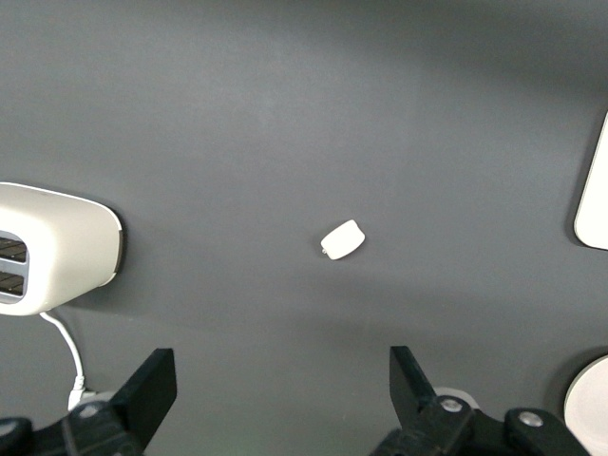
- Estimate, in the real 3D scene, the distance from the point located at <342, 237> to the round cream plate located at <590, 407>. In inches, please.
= 19
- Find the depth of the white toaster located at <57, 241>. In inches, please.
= 17
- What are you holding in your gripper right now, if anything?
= Nothing that I can see.
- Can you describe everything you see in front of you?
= I'm looking at a plain grey surface with a white toaster and its cord at the left and a small off-white object near the middle. Parts of a flat cream item with a rounded corner and a round cream item show at the right edge. Two black gripper fingers reach in from the bottom.
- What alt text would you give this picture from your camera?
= A white toaster, a small off-white object and partly visible cream items on a grey surface, with black gripper fingers in the foreground.
